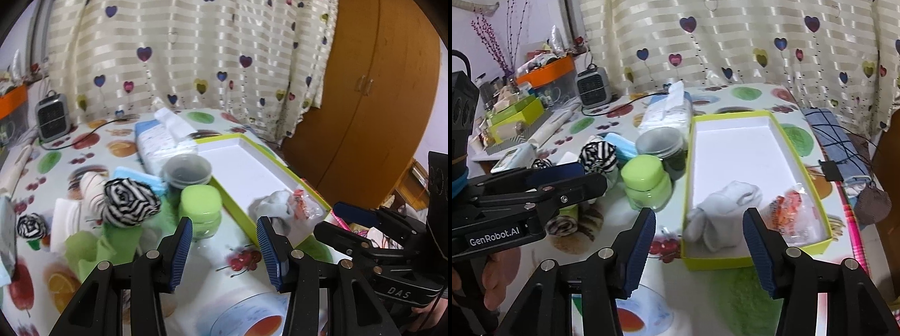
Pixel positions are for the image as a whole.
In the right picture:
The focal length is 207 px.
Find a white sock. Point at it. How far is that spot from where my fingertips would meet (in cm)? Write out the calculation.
Where the fingertips would meet: at (698, 217), depth ~ 12.9 cm
White sock: at (725, 211), depth ~ 19.2 cm
Forward = object depth - fingertip depth = 19.2 - 12.9 = 6.3 cm
Right of the fingertips ~ 2.6 cm
Down from the fingertips ~ 1.2 cm
Straight-line distance = sqrt(forward**2 + right**2 + down**2) = sqrt(6.3**2 + 2.6**2 + 1.2**2) = 6.9 cm
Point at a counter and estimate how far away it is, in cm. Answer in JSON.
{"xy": [665, 275], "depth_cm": 19.3}
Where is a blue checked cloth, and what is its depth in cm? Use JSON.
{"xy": [833, 140], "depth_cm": 59.2}
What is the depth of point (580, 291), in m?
0.061
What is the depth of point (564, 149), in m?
0.433
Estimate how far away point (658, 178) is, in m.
0.241
